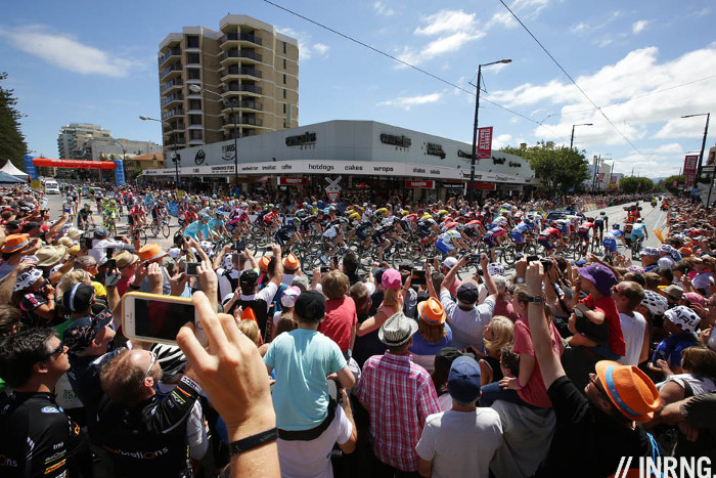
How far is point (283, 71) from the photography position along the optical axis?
59.5 metres

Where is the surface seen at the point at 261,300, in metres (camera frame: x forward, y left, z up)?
(4.00, 1.19, -0.75)

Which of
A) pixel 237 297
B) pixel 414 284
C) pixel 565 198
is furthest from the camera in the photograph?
pixel 565 198

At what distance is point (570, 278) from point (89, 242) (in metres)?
9.32

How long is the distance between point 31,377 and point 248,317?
192cm

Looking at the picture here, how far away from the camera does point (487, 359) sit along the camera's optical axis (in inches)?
123

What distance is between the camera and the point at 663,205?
150 feet

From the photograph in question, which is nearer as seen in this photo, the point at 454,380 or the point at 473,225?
the point at 454,380

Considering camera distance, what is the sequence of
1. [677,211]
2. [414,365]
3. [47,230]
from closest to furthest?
[414,365] → [47,230] → [677,211]

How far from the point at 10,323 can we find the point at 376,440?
3497mm

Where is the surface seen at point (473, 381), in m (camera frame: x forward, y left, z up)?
(1.98, -0.70, -0.87)

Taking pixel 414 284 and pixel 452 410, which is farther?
pixel 414 284

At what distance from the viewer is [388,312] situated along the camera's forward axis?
3492 mm

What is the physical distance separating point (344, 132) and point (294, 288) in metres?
25.9

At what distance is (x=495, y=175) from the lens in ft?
129

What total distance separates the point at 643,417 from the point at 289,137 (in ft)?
107

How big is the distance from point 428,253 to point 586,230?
6.36 meters

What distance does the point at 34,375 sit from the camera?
1987 millimetres

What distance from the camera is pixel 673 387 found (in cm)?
248

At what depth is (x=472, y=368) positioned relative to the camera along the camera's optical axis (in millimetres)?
2023

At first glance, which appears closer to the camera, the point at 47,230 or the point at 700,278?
the point at 700,278

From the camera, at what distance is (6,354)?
1.92 metres

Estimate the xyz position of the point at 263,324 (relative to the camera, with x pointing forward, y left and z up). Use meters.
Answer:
(4.04, 1.17, -1.07)
